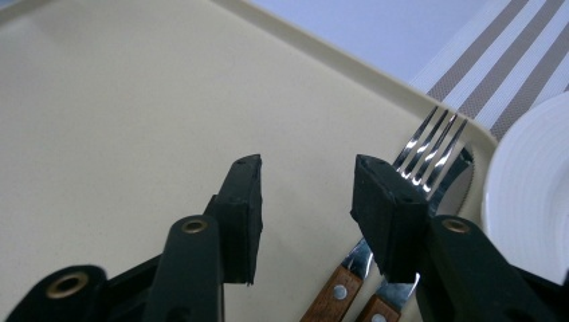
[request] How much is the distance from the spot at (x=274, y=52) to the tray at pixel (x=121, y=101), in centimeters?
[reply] approx 12cm
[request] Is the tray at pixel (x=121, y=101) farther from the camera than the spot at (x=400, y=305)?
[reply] Yep
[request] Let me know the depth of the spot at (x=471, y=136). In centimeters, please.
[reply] About 17cm from the camera.
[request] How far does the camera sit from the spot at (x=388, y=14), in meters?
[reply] Close to 0.25m.
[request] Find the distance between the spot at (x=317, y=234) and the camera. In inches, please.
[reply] The camera is 6in from the spot at (x=317, y=234).
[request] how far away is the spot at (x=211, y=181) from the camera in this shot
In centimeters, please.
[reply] Roughly 17cm from the viewpoint.
